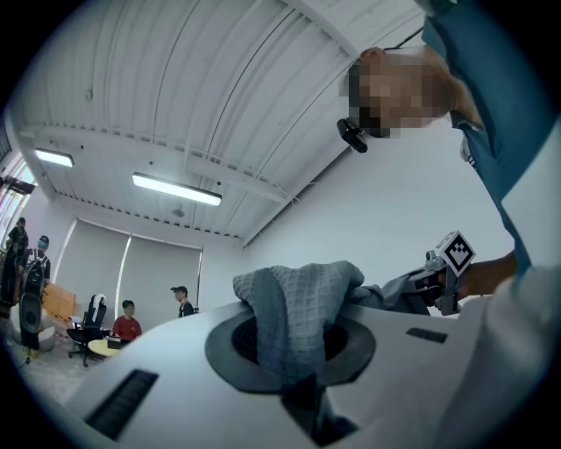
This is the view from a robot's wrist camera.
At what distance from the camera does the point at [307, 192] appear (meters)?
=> Roughly 1.929 meters.
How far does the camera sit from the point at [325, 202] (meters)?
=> Roughly 1.615 meters.
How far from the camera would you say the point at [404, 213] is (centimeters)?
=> Roughly 87.5 centimeters.
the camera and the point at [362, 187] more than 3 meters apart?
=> No.
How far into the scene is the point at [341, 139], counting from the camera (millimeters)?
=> Roughly 1317 millimeters.
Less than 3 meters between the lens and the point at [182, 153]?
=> Yes.
